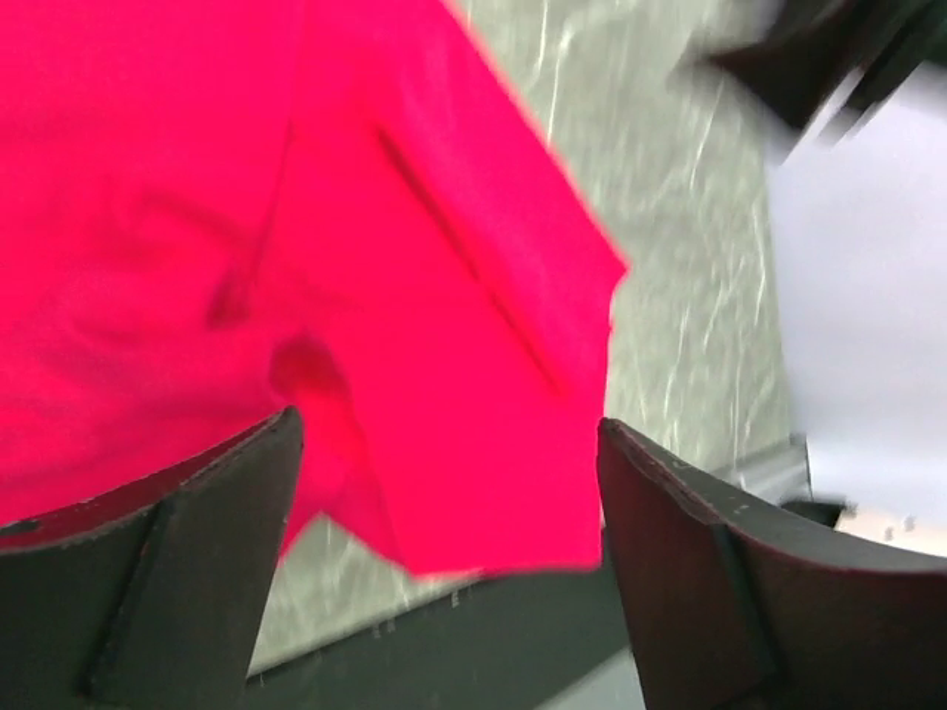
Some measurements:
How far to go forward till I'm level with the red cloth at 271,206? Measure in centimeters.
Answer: 20.1
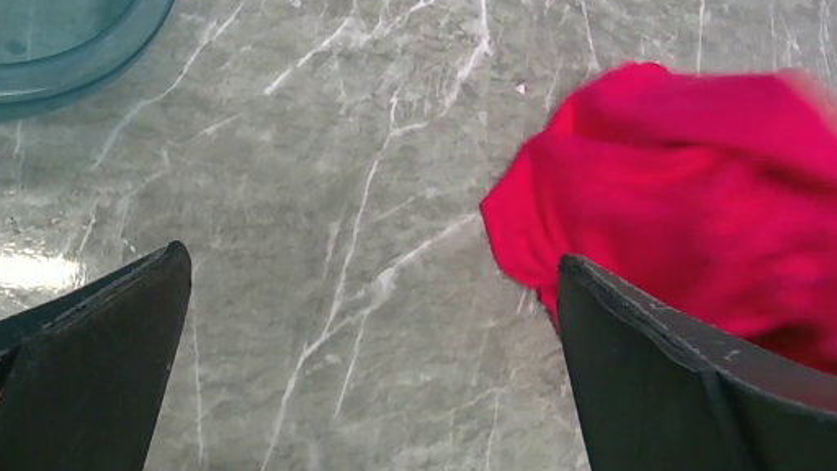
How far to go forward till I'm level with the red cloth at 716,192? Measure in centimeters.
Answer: 15.7
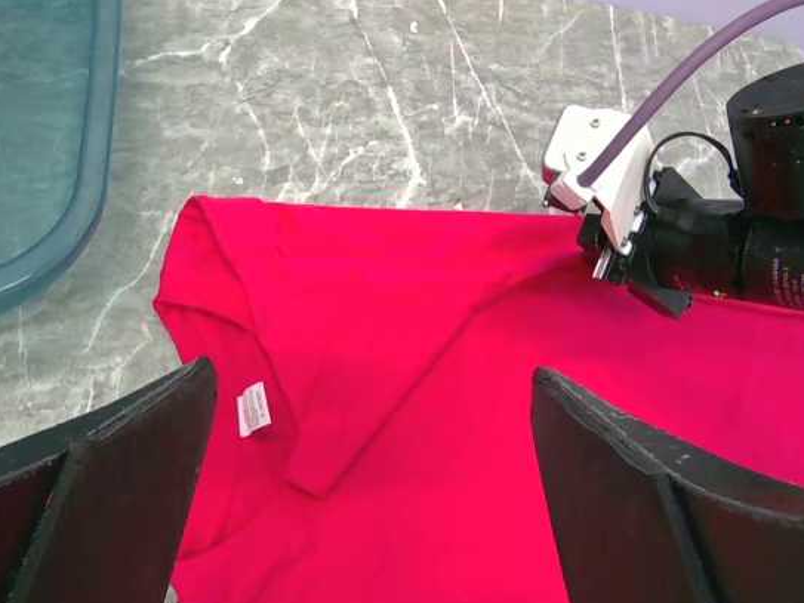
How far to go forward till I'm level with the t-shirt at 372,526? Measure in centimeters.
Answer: 4.1
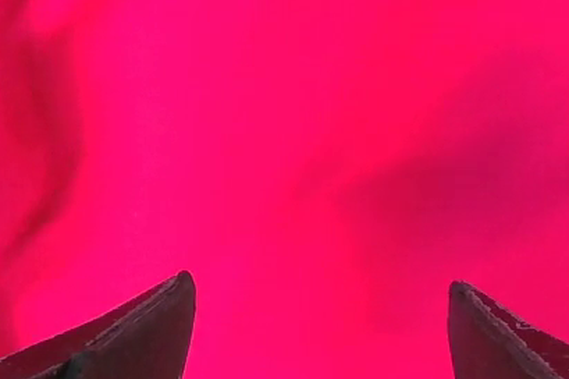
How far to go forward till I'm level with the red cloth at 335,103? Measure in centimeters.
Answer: 8.3
